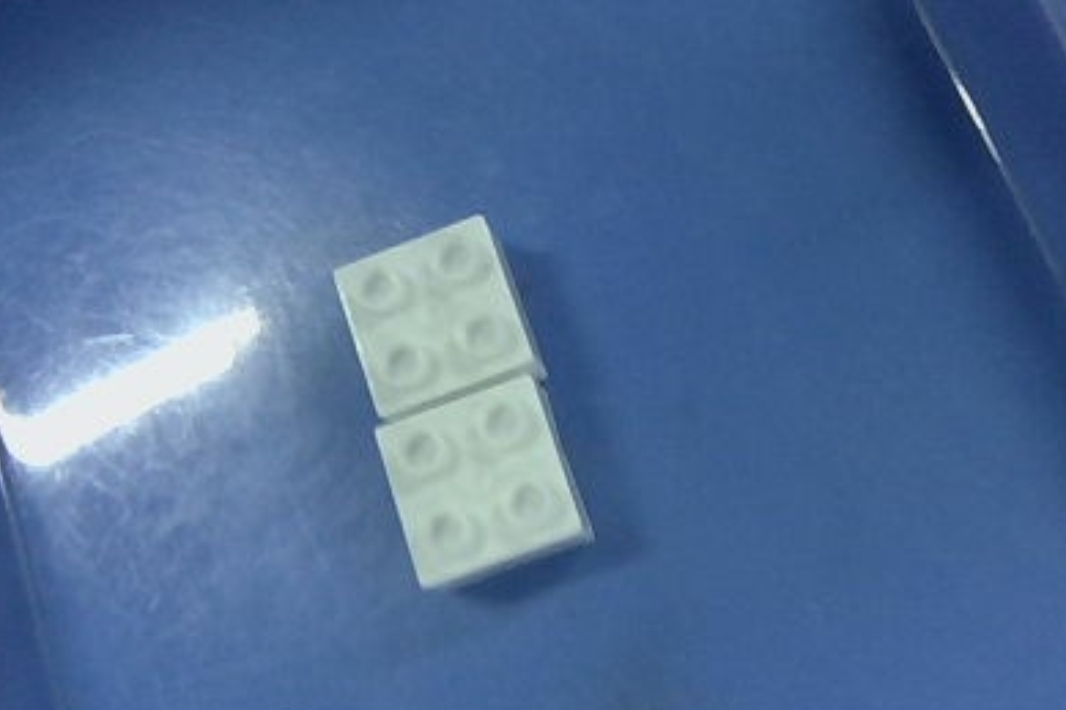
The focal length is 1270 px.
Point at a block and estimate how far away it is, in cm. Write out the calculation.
Location: (475, 464)
Edge pixels: (397, 511), (564, 455)
Size in pixels = √((564 - 397)² + (511 - 455)²) = 176 px
Physical size ≈ 3.3 cm
Depth = focal length × physical size / size in pixels = 1270 × 3.3 / 176 = 23.8 cm
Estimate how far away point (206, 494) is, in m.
0.262
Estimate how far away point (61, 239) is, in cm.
28.0
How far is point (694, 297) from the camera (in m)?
0.265
